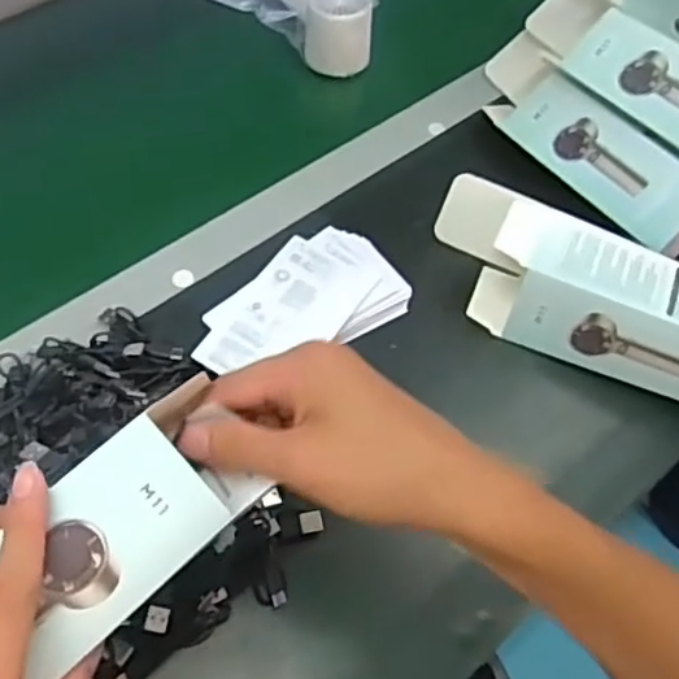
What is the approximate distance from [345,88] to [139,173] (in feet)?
0.812

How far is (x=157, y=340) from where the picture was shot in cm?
51.2

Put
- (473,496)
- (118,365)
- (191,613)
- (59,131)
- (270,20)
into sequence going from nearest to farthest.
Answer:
1. (473,496)
2. (191,613)
3. (118,365)
4. (270,20)
5. (59,131)

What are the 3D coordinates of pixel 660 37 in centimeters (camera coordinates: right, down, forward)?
(23.6, -22.4, 57.6)

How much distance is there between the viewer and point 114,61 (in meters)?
0.780

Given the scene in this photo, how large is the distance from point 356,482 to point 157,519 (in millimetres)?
78

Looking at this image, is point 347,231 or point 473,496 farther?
point 347,231

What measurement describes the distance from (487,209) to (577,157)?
9.9cm

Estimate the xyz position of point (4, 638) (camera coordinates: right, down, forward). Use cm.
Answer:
(-11.3, 10.0, 26.3)

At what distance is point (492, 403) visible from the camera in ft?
1.786

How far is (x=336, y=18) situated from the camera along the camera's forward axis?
0.639 m

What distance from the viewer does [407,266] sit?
0.571 meters

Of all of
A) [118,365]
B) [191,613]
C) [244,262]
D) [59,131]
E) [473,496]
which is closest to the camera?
[473,496]

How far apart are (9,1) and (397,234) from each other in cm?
43.5

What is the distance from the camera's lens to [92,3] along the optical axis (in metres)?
0.757

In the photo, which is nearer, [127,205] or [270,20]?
[270,20]

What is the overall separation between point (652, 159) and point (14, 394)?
0.472 m

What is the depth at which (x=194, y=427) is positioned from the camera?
329 mm

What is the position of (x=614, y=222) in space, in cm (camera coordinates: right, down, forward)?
(20.5, -8.8, 58.8)

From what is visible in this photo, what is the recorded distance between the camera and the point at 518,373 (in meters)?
0.548

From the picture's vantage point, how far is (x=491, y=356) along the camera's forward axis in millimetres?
549

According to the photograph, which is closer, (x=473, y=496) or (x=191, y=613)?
(x=473, y=496)

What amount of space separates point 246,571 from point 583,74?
1.447ft
